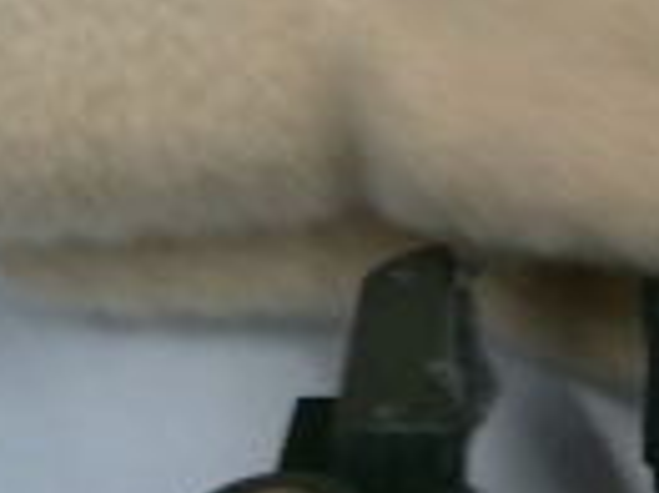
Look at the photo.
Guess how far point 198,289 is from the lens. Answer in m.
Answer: It's about 0.127 meters away.
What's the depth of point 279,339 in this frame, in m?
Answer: Close to 0.132 meters.
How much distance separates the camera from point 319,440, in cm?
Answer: Roughly 8.2 centimeters.
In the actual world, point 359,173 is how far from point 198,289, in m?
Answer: About 0.034 meters.
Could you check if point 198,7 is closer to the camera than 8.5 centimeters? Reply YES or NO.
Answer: NO
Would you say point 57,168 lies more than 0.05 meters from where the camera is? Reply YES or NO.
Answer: YES
